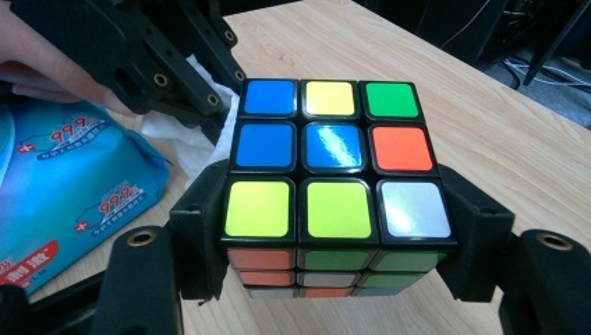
the cube z distance from camera (inches): 2.8
width of the cube (inches): 1.9
